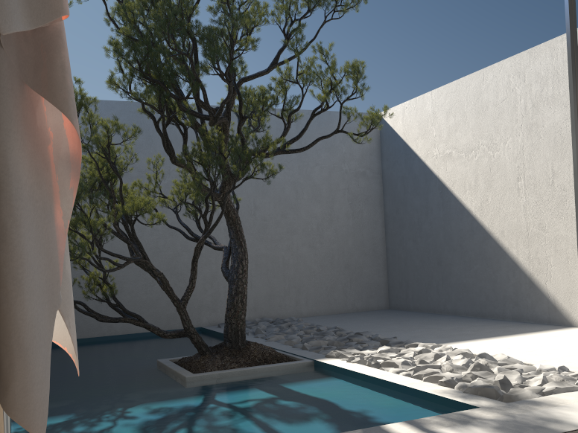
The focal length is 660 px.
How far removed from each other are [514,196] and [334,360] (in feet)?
9.97

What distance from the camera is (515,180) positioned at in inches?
268

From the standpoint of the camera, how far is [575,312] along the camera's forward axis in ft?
19.9

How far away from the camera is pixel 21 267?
1.11 m

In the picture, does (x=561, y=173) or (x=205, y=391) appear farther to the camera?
(x=561, y=173)

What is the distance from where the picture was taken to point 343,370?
15.1 ft

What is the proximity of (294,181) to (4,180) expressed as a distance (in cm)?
765

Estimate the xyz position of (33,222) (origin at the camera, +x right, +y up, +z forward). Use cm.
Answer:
(-45, -1, 118)

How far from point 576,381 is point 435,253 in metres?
4.50

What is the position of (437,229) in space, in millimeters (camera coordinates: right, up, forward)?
(1832, -161, 8066)

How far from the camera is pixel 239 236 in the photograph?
210 inches

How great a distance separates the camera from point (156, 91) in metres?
4.40

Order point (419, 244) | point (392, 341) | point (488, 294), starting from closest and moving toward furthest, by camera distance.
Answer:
point (392, 341)
point (488, 294)
point (419, 244)

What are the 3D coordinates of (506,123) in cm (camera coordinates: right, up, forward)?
(228, 98, 693)

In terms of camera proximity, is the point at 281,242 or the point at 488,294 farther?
the point at 281,242

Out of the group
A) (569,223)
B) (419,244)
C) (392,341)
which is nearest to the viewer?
(392,341)

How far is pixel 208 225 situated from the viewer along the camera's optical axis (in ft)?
15.8

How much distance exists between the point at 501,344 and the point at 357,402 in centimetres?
203

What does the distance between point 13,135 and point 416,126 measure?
7.68 meters

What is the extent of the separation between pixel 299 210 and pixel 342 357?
391 cm

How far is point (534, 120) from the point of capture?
6552 mm

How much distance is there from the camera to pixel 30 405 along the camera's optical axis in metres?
1.08
